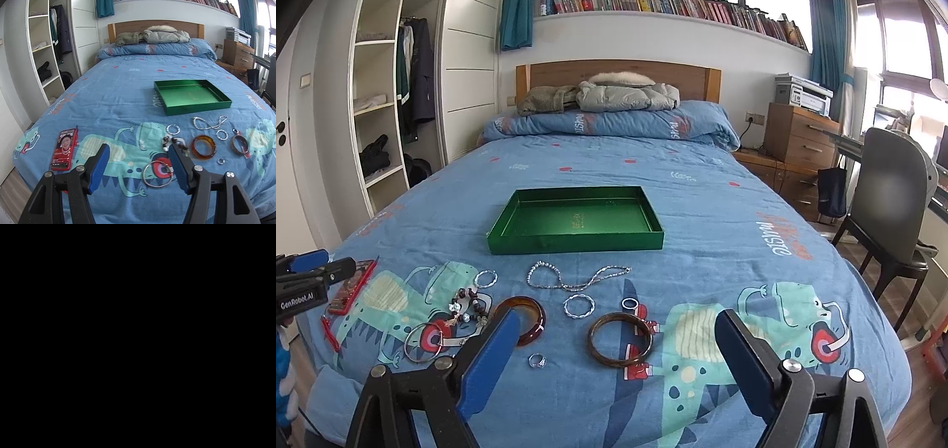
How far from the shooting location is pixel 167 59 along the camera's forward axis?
41.18 inches

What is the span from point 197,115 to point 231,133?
14.1cm

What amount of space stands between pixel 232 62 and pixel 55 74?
2.494 meters

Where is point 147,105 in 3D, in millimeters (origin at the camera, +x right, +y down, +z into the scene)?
(36, -24, 432)

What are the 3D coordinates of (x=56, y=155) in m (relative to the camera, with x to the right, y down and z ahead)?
(-0.257, 0.136, 0.283)

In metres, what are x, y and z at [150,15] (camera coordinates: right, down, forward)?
(0.192, -1.528, 1.383)

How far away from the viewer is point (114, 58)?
4.093 ft

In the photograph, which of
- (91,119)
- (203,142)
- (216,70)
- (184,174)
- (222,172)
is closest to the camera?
(184,174)

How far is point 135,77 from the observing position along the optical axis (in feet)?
2.198

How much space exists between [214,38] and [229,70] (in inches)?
25.40

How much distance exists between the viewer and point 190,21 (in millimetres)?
1328

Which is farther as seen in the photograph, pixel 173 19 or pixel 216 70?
pixel 173 19

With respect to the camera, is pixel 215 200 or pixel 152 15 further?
pixel 152 15

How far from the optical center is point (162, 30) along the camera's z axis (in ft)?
4.045

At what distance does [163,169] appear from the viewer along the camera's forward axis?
248 mm

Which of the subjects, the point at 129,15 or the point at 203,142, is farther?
the point at 129,15

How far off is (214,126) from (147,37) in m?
1.296

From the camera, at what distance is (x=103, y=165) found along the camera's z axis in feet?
0.305

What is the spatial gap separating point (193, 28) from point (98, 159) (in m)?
2.075

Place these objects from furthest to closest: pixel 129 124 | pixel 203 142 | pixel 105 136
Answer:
pixel 129 124 → pixel 105 136 → pixel 203 142

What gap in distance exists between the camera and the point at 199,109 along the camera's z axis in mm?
374

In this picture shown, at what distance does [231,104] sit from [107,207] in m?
0.592

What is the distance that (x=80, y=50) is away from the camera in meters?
1.261
